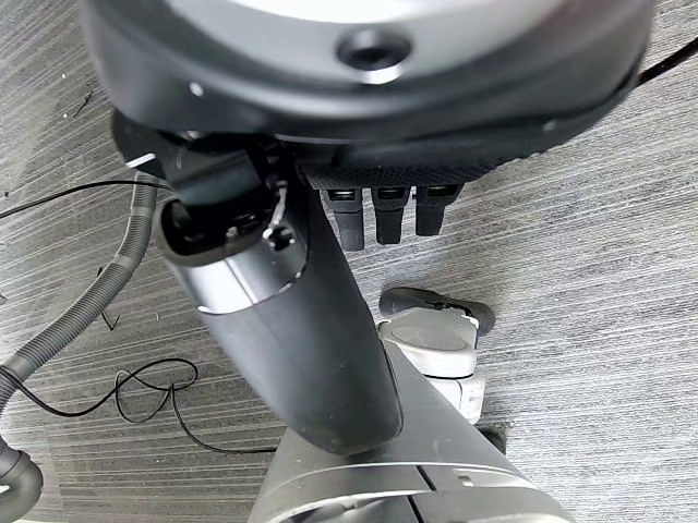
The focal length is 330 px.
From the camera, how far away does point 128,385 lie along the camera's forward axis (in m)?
0.764

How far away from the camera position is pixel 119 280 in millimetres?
659

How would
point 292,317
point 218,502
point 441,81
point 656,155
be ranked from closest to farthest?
point 441,81, point 292,317, point 656,155, point 218,502

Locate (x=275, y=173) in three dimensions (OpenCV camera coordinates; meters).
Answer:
(-0.014, -0.019, 0.061)

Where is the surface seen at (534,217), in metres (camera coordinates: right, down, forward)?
(0.290, -0.087, 0.511)

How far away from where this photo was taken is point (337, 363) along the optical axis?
0.076 metres

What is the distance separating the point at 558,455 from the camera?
0.533 m

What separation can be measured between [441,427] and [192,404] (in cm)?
73.5

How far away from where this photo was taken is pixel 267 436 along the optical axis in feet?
2.174

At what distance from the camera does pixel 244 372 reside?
0.074 m

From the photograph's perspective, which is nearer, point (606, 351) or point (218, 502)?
point (606, 351)

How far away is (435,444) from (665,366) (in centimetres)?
58.5

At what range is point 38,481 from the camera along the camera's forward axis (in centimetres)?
59.3

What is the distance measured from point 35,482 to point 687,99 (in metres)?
1.223

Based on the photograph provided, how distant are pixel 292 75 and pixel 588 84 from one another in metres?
0.044

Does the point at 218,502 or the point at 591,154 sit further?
the point at 218,502

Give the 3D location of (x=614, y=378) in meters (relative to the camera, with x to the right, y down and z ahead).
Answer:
(0.410, 0.163, 0.505)

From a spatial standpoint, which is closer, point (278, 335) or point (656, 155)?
point (278, 335)

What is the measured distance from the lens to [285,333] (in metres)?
0.067

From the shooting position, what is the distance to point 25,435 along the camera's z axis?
0.903 m

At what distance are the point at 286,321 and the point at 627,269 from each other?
600mm

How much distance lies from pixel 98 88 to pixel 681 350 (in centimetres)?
118.4

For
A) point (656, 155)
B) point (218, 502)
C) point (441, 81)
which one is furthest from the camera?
point (218, 502)
